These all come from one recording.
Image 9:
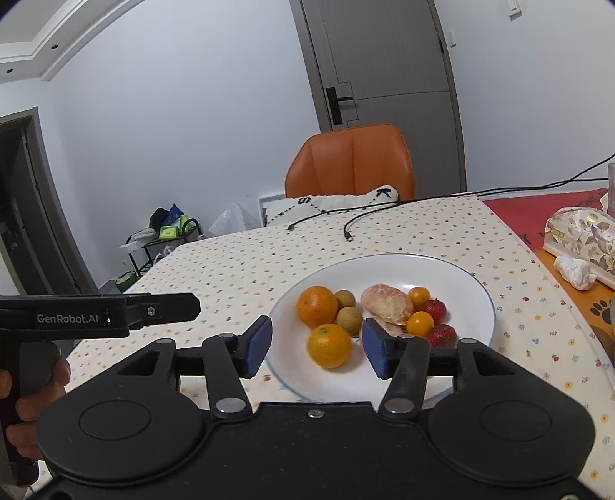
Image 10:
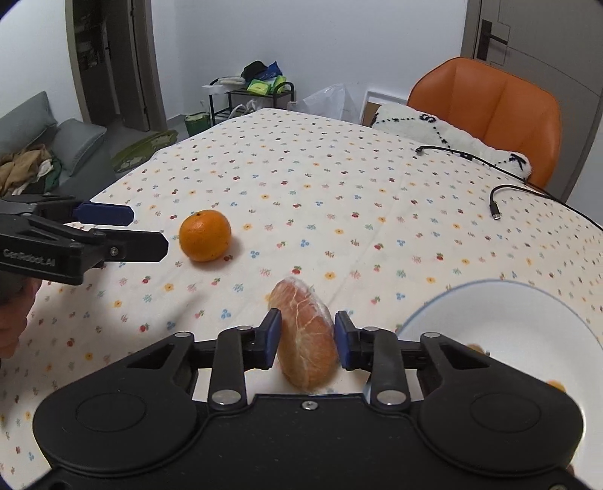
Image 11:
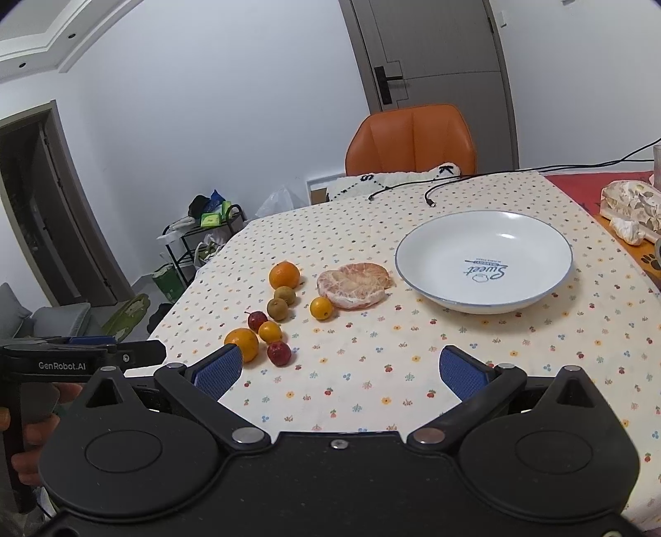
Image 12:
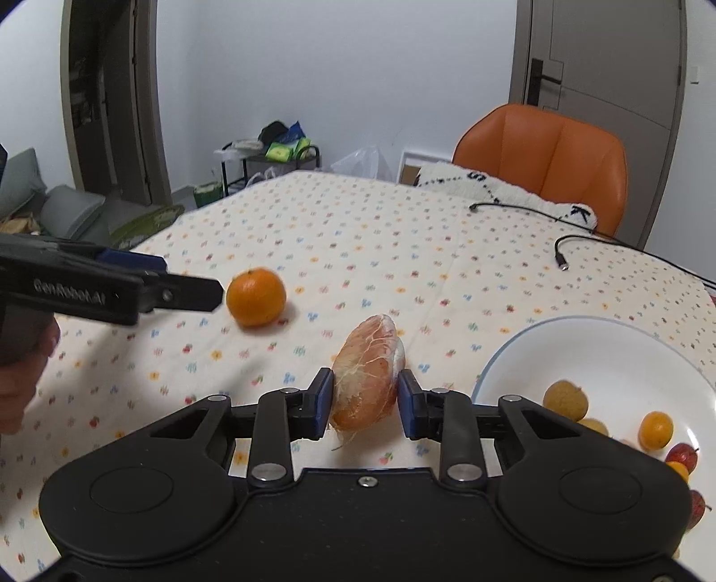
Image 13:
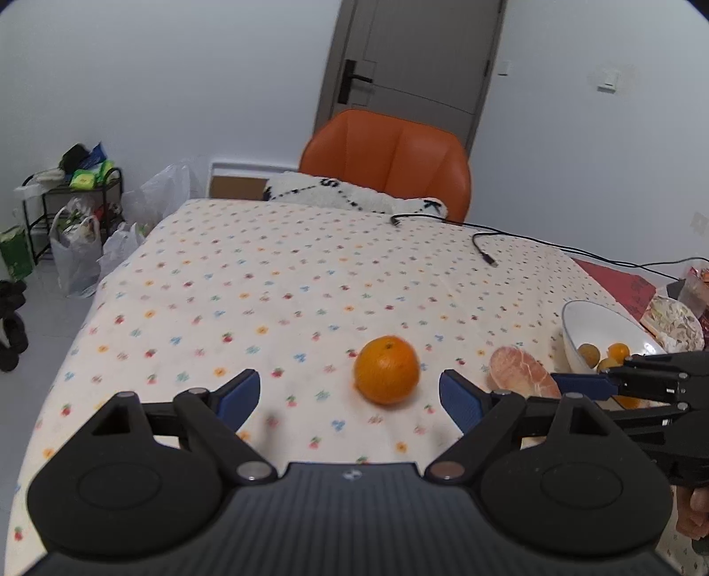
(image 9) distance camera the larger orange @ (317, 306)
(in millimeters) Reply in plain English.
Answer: It's about 270 millimeters away.
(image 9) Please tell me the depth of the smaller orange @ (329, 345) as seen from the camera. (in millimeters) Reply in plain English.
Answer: It's about 226 millimeters away.
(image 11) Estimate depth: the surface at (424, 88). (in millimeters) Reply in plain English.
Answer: Maybe 1521 millimeters.
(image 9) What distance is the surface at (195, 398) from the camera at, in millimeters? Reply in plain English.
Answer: Roughly 236 millimeters from the viewpoint.
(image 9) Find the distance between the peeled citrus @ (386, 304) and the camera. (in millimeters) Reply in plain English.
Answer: Somewhere near 264 millimeters.
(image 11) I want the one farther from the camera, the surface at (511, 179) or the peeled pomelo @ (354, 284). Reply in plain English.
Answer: It's the surface at (511, 179).
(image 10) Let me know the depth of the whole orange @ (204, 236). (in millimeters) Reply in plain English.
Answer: I'd estimate 200 millimeters.
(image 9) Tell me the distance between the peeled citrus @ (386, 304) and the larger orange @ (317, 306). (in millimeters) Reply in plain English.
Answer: Best guess: 66 millimeters.
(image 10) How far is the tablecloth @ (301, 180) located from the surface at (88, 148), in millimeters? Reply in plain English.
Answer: Around 1404 millimeters, point to point.
